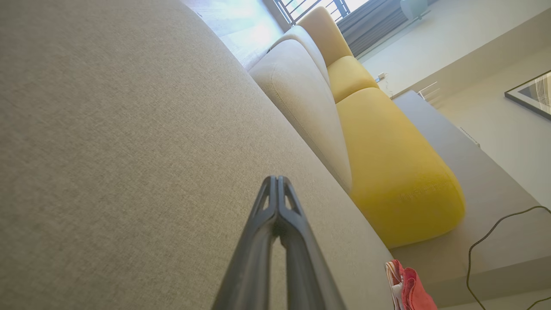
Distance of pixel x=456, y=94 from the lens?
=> It's 67in away.
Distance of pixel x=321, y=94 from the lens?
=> It's 41in away.
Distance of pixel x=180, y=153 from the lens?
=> It's 7in away.
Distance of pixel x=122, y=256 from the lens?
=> It's 5in away.
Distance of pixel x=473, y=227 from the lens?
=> It's 31in away.
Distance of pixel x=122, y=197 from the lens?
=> It's 5in away.
